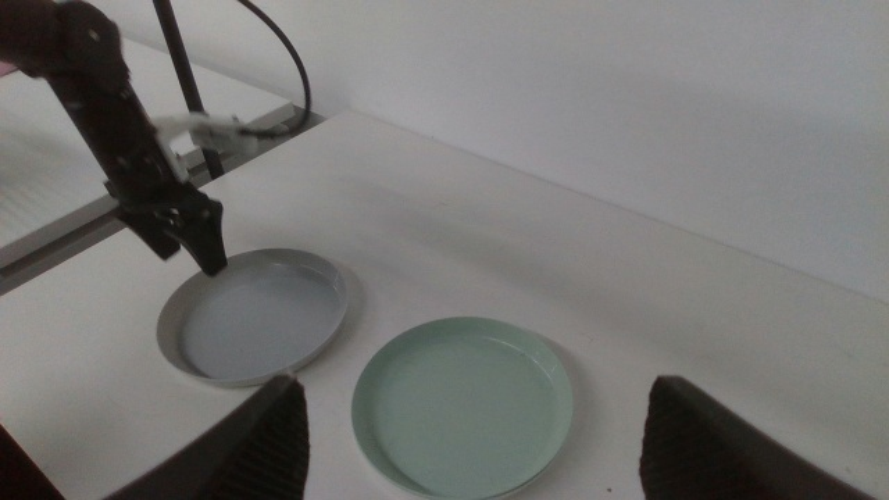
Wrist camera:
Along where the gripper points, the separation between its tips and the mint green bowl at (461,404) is 0.361 metres.
